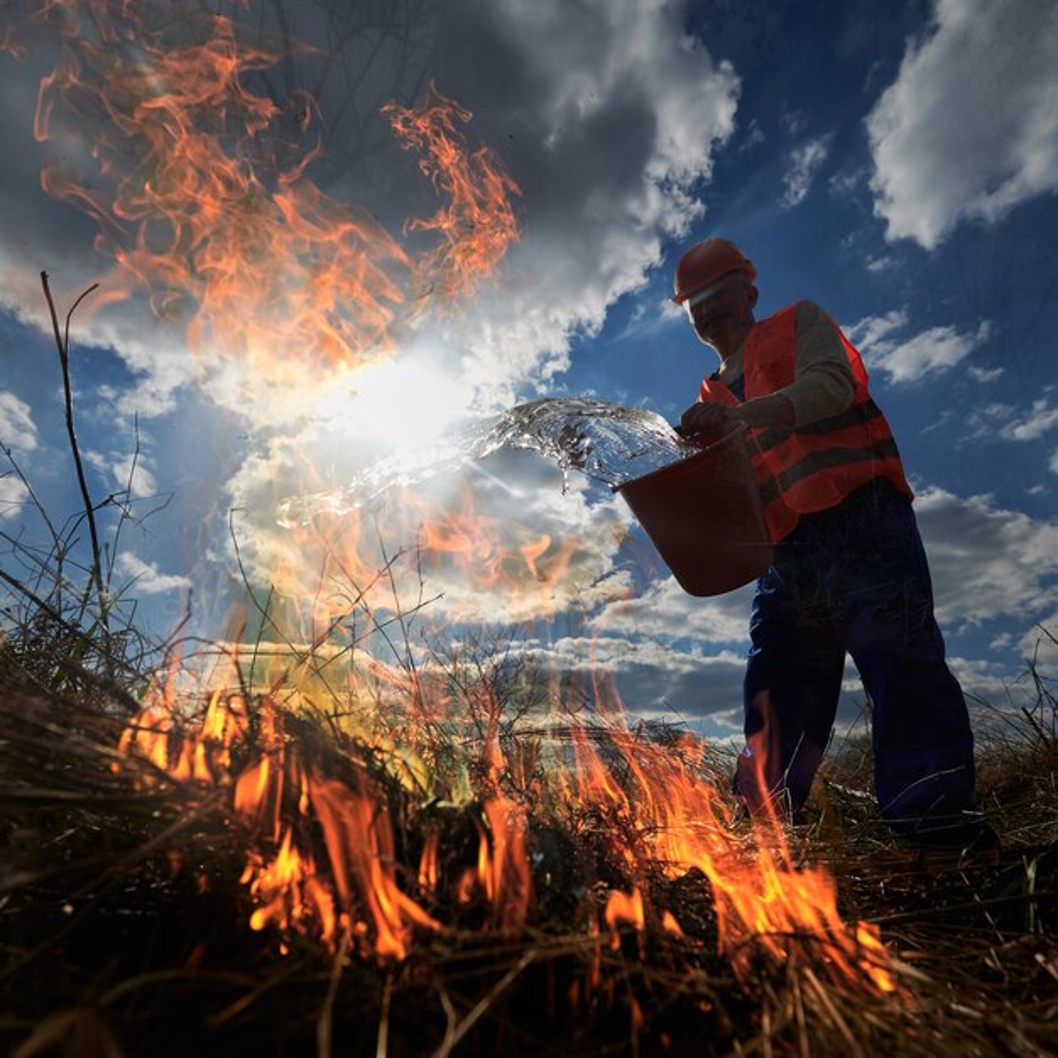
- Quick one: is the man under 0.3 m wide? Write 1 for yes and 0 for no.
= 0
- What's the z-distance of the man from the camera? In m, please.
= 2.06
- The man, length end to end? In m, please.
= 1.67
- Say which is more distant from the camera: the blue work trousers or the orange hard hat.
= orange hard hat
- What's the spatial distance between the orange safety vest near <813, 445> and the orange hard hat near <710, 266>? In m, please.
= 0.67
